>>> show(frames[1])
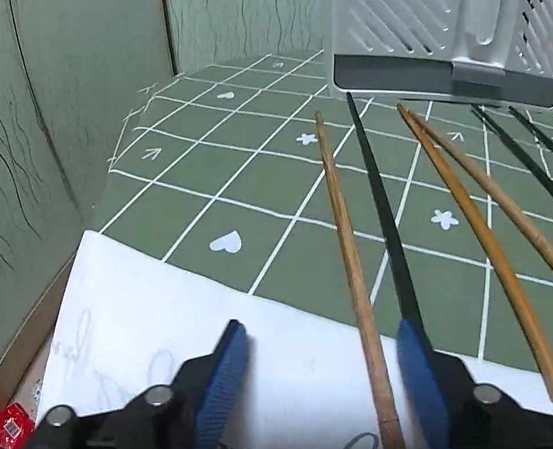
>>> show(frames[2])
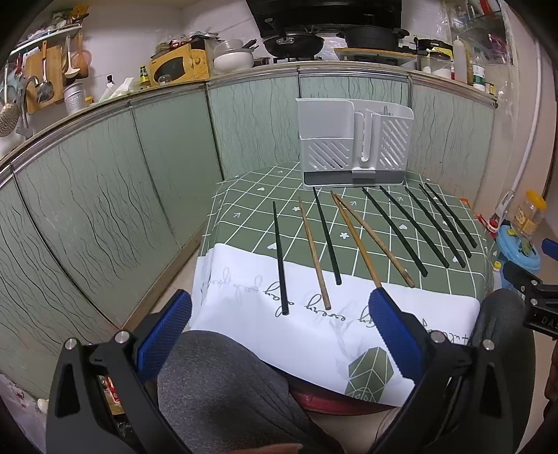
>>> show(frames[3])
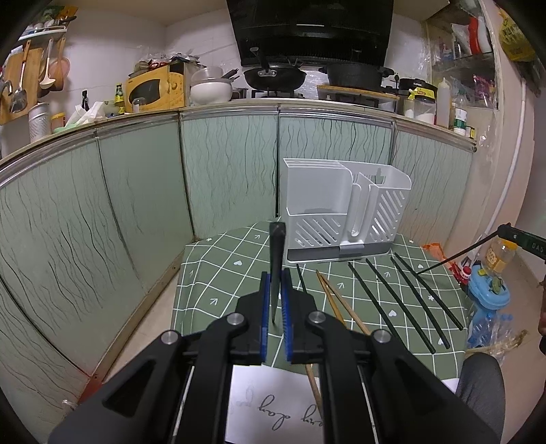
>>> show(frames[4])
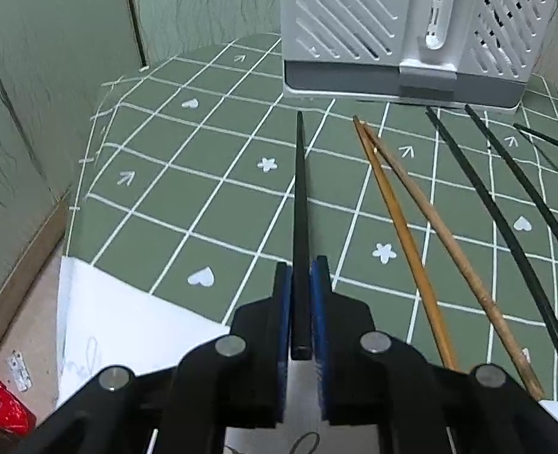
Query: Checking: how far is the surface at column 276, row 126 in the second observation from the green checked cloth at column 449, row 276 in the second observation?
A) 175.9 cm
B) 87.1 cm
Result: B
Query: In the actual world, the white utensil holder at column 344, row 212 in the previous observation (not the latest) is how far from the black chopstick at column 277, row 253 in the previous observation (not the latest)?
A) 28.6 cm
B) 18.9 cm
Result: A
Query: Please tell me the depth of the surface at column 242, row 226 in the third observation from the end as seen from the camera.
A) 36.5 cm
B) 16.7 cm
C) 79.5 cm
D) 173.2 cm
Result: A
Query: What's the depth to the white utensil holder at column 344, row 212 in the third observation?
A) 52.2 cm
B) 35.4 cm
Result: B
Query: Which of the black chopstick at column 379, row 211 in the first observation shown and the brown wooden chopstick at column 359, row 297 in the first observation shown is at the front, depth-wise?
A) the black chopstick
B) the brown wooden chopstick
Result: B
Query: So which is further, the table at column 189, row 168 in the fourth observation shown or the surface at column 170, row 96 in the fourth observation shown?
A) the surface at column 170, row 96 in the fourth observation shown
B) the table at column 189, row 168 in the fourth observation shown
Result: A
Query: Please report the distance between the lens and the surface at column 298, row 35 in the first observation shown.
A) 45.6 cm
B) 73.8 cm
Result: B
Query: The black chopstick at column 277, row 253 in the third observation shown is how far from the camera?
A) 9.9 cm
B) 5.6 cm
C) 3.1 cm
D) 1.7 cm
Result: A
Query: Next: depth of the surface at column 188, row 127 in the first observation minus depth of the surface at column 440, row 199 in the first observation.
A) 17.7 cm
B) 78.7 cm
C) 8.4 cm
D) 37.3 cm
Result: C
